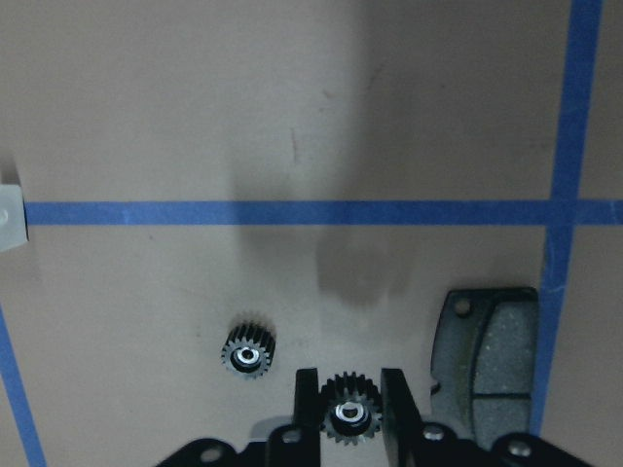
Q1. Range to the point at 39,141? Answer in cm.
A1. Close to 17.4 cm.

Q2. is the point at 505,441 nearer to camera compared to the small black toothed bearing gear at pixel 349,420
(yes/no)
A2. Yes

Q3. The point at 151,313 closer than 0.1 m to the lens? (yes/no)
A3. No

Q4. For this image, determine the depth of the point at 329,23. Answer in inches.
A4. I'd say 6.1 in.

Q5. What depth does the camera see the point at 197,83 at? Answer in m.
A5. I'd say 0.163 m.

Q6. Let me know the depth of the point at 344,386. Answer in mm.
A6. Estimated at 156 mm.

